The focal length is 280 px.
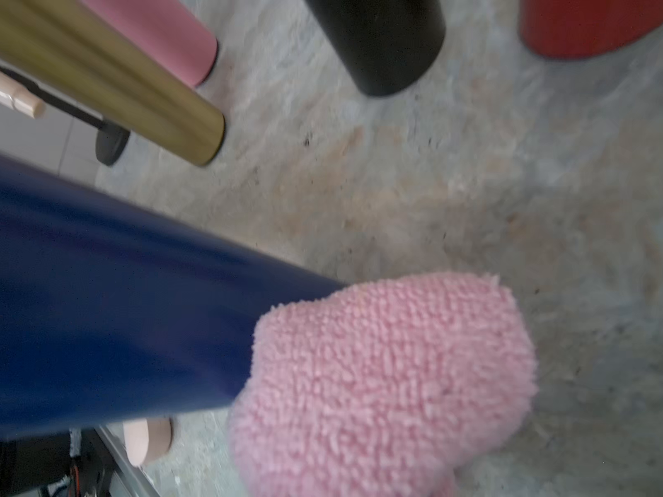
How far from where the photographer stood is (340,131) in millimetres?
234

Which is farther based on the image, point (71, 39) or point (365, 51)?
point (71, 39)

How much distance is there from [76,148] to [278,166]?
58.3 cm

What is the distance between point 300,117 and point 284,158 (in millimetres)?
38

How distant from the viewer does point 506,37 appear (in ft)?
0.595

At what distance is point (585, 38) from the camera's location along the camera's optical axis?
141 mm

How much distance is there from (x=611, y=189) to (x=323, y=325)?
15.7cm

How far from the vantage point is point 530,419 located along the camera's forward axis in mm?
132

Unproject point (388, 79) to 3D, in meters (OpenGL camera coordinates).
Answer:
(0.038, 0.106, -0.197)

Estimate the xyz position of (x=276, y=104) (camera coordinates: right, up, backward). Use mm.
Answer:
(-57, 136, -289)

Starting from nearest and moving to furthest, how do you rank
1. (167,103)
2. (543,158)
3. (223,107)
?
(543,158) < (167,103) < (223,107)

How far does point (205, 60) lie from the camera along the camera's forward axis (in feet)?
1.169

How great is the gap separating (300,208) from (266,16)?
0.246m

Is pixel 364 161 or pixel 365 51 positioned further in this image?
pixel 364 161

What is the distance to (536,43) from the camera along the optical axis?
158 millimetres

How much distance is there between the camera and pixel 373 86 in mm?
206

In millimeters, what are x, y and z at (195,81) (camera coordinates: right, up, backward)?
(-181, 204, -367)

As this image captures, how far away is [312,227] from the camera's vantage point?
0.228 metres

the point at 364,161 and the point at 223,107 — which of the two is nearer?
the point at 364,161

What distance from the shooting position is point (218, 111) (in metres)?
0.321

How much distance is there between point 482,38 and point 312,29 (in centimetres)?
16.6

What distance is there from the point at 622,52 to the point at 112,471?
20.88 inches

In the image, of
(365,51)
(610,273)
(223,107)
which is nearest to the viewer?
(610,273)
